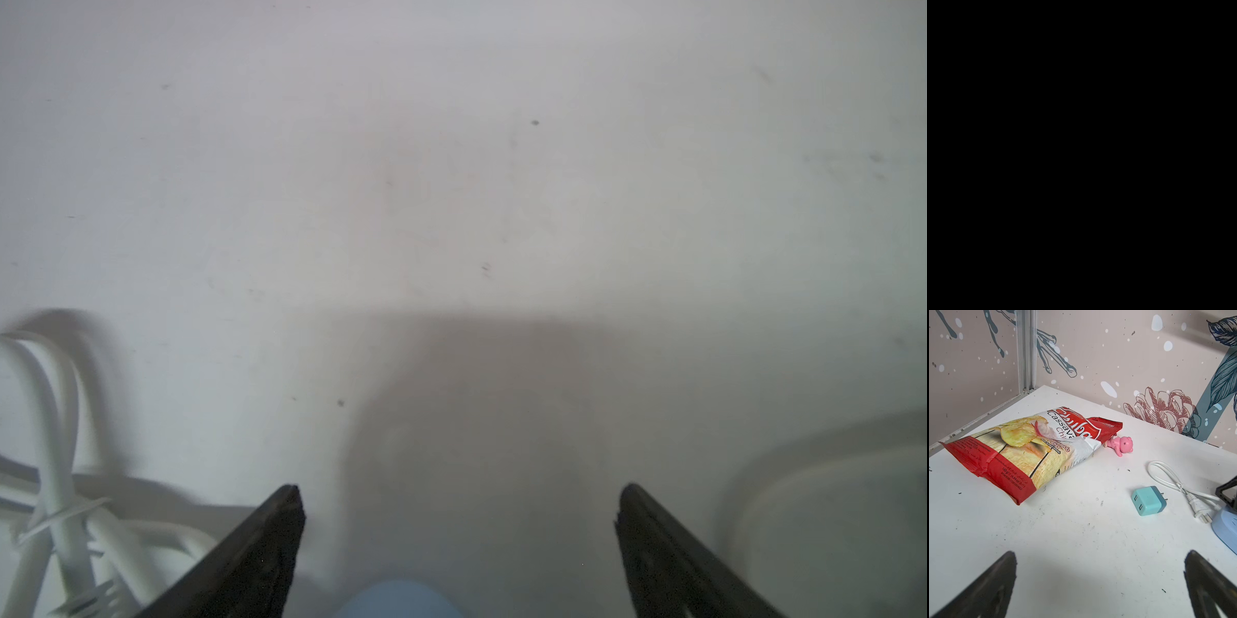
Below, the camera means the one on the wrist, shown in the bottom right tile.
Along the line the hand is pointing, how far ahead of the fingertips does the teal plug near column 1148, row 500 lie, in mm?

170 mm ahead.

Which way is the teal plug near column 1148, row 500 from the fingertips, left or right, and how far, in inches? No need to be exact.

Just about 3 in to the right.

